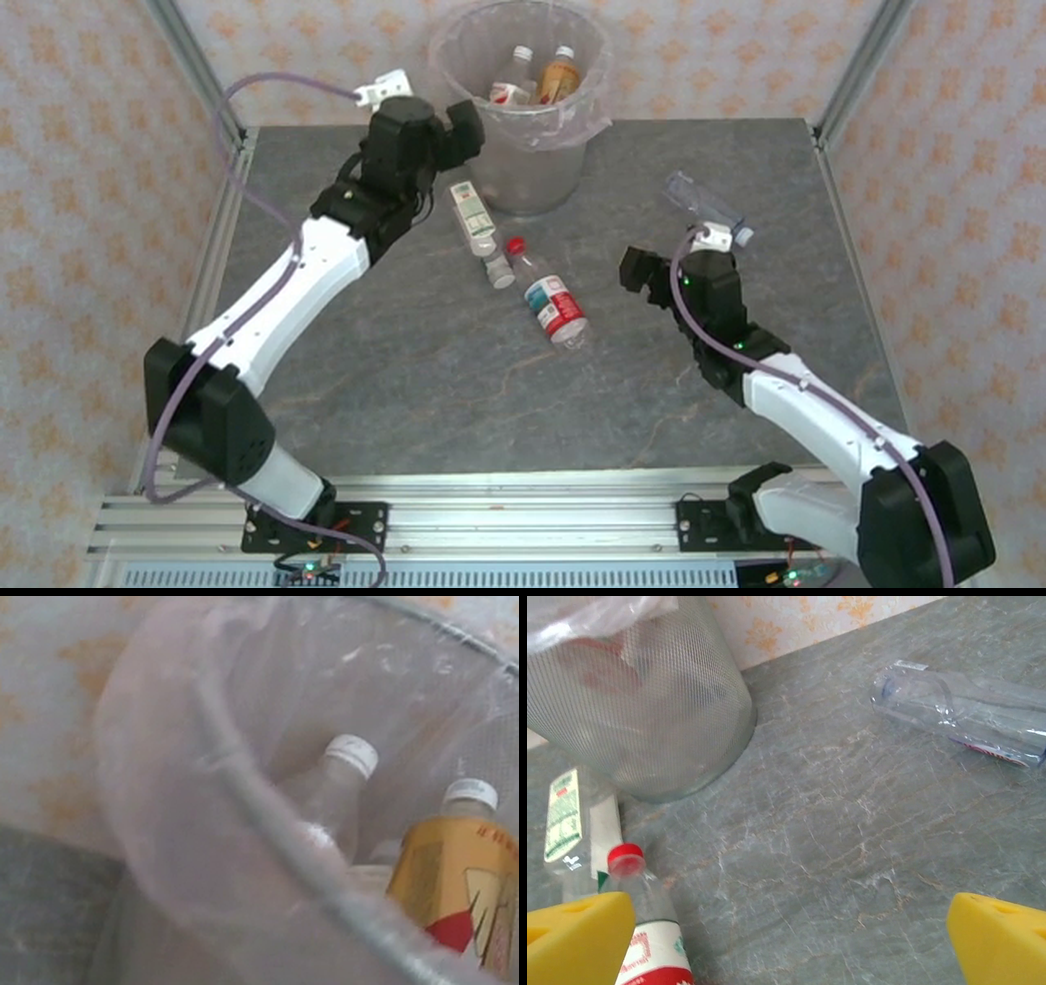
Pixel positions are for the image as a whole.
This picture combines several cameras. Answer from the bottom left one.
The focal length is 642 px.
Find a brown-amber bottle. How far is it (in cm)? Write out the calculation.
Location: (468, 884)
Edge pixels: (395, 867), (518, 882)
Size in the image = sqrt((518 - 395)^2 + (882 - 867)^2) = 124 px
True size ≈ 6.3 cm
Distance from the camera = focal length * true size / size in the image = 642 * 6.3 / 124 = 32.6 cm
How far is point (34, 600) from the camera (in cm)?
38.6
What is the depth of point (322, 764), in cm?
39.9
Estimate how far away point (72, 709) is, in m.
0.441
